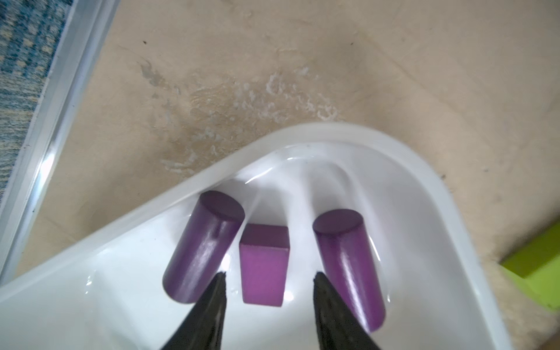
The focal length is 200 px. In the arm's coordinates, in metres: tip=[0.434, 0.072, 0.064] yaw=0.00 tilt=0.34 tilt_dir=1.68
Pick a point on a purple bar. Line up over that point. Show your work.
Purple bar: pixel (263, 266)
Where the gripper would land: (272, 258)
Gap right in the image ~ -0.005 m
Gap up in the image ~ -0.007 m
Image right, in the arm's axes = (cos(yaw), sin(yaw)) = (cos(0.00), sin(0.00)) = (1.000, 0.000)
Image up, in the arm's axes = (-sin(yaw), cos(yaw)) = (0.000, 1.000)
Move = gap right * image right + gap up * image up = -0.005 * (1.000, 0.000) + (-0.007) * (0.000, 1.000) = (-0.005, -0.007) m
New position = tip + move = (0.434, 0.072) + (-0.005, -0.007) = (0.429, 0.065) m
Length of the move = sqrt((-0.005)**2 + (-0.007)**2) = 0.009 m
Lined up before moving (within 0.02 m)? 0.009 < 0.02, so yes
